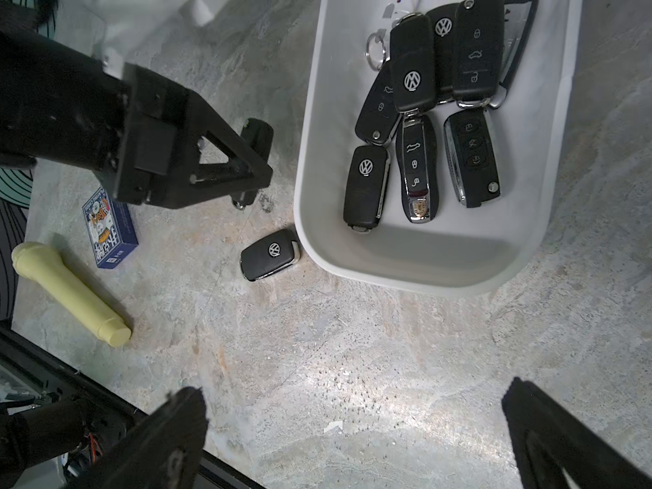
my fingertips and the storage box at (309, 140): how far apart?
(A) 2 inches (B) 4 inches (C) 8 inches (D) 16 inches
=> C
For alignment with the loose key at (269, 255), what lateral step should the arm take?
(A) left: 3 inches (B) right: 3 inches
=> A
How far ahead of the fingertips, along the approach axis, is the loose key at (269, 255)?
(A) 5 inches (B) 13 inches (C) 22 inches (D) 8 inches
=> D
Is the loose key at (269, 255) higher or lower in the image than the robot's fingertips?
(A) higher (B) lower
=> A
